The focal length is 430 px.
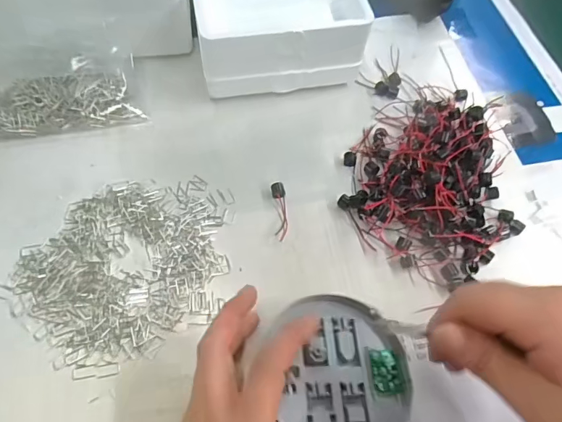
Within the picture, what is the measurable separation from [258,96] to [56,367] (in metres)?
0.30

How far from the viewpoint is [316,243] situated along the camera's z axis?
361 millimetres

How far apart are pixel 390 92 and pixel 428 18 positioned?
0.421 ft

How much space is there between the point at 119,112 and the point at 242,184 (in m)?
0.14

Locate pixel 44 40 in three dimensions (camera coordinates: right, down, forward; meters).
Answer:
(-0.221, -0.159, 0.398)

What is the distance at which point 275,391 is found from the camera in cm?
23.7

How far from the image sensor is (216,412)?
23.9 cm

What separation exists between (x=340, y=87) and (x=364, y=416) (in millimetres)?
316

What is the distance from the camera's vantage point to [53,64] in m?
0.40

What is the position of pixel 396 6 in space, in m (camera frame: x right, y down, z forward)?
(0.135, -0.238, 0.497)

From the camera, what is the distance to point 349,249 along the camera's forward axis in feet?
1.18

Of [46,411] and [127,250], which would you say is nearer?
[46,411]

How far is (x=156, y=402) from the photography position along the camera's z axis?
29.9 centimetres

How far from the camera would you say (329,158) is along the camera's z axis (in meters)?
0.40

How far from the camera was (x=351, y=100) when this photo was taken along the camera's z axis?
17.40 inches

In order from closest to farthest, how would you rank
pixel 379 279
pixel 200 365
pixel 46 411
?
pixel 200 365
pixel 46 411
pixel 379 279

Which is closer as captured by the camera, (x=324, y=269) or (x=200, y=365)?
(x=200, y=365)

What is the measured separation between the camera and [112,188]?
0.38m

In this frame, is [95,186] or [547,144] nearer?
[95,186]

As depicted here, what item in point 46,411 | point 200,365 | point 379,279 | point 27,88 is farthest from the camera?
point 27,88

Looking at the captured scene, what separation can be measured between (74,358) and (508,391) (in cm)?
28.0

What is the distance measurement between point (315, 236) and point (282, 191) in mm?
49

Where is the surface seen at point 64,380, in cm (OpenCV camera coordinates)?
(-15.3, 12.0, 30.1)
